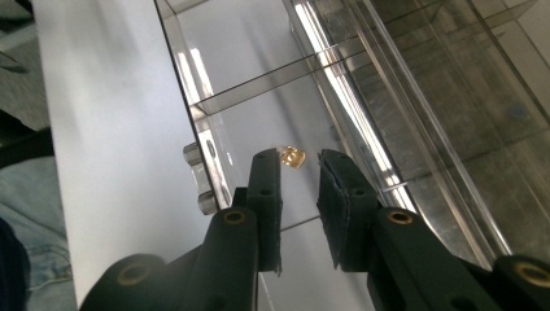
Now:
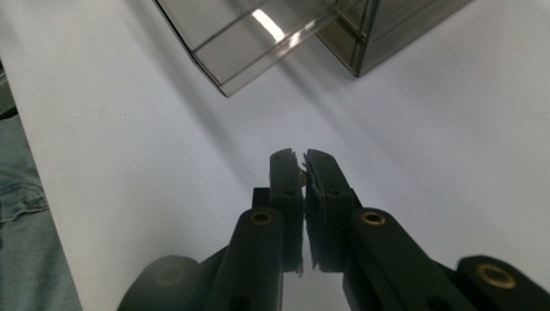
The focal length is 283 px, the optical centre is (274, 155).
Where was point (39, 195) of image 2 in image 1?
[68, 261]
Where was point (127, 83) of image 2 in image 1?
[185, 228]
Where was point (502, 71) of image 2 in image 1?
out of view
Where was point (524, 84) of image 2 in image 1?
out of view
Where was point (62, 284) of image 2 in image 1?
out of view
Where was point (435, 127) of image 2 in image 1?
out of view
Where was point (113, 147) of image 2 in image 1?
hidden
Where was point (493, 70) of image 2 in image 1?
out of view
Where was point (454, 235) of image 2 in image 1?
out of view
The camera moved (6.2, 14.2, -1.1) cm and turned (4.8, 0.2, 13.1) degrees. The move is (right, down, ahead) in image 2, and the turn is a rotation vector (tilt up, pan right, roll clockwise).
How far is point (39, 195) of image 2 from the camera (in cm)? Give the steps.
Match in image 1: (68, 261)
Lens distortion: small
Without the rotation = (68, 261) rotated by (-4.8, -0.2, -13.1) degrees = (91, 336)
Shift in y = 336 - 195 = 141 px
Pixels from centre = 336 - 155 = 181 px
Depth = (focal length * move down - pixels from centre * move ahead) / shift = (283 * 14.2 - 181 * (-1.1)) / 141 = (4018.6 - (-199.1)) / 141 = 4217.7 / 141 = 29.9 cm
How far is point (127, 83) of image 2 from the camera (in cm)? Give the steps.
Match in image 1: (185, 228)
Lens distortion: small
Without the rotation = (185, 228) rotated by (-4.8, -0.2, -13.1) degrees = (204, 273)
Shift in y = 273 - 83 = 190 px
Pixels from centre = 273 - 155 = 118 px
Depth = (focal length * move down - pixels from centre * move ahead) / shift = (283 * 14.2 - 118 * (-1.1)) / 190 = (4018.6 - (-129.8)) / 190 = 4148.4 / 190 = 21.8 cm
